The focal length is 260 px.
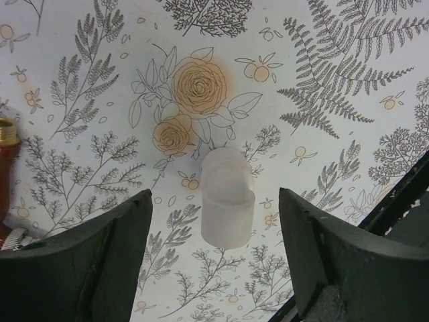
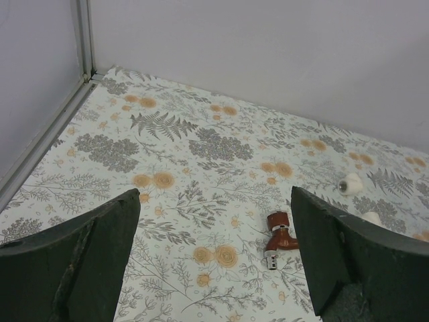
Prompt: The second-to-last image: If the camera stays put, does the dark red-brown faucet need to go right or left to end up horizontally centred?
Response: Right.

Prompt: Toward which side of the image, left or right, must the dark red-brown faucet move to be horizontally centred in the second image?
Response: Left.

